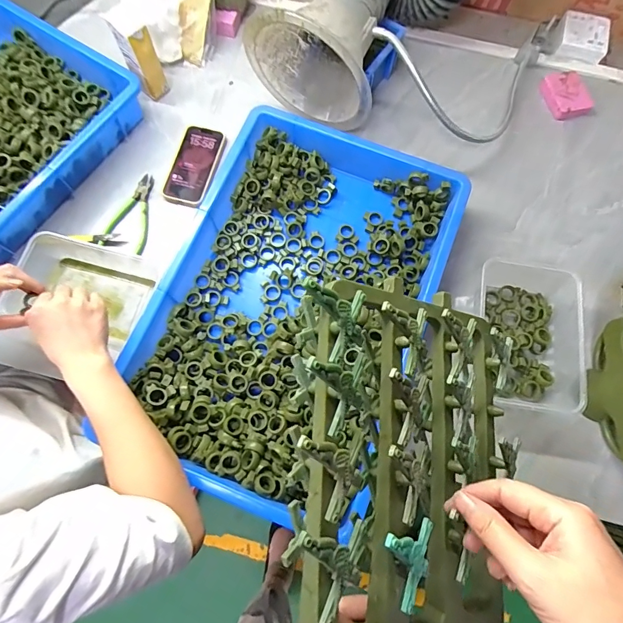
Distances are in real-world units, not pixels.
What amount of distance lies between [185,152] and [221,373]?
0.390 m

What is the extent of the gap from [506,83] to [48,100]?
825mm

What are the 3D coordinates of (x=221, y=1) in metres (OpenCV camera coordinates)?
(-0.164, -0.562, 0.722)

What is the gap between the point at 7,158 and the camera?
2.029ft

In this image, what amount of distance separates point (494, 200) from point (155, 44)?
65.8cm

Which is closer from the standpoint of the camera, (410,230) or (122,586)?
(122,586)

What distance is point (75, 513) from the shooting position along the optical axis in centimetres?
38.9

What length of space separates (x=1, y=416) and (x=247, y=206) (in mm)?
476

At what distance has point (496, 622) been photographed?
0.335 m

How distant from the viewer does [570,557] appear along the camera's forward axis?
0.748 feet

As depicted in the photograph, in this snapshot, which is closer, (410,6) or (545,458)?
(545,458)

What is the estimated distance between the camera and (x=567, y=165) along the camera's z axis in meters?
0.725

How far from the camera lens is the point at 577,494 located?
0.581 m

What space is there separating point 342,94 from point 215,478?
62.5cm

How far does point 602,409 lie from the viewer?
1.898 ft

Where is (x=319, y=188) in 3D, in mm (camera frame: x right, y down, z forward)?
(14, -207, 672)

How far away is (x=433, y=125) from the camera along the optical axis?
742mm

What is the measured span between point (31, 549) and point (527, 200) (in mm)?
829

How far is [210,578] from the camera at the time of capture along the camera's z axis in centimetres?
137.2

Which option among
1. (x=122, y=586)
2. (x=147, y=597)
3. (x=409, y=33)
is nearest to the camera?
(x=122, y=586)

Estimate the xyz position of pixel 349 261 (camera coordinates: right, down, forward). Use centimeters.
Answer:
(6.2, -8.2, 64.9)

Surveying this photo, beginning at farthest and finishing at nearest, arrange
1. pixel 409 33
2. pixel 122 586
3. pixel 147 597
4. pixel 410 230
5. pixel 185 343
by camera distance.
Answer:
pixel 147 597
pixel 409 33
pixel 410 230
pixel 185 343
pixel 122 586
